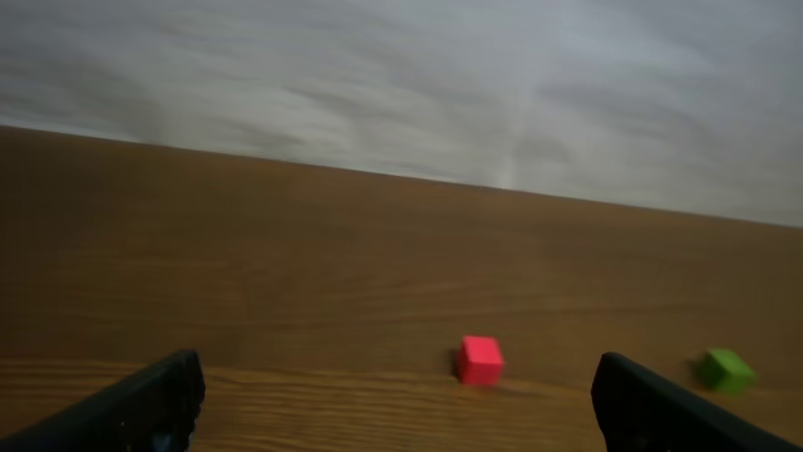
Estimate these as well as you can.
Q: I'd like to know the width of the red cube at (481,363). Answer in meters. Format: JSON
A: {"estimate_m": 0.034}
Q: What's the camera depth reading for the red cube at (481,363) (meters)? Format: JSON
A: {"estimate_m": 0.304}
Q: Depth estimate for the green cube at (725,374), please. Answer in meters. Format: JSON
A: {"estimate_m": 0.346}
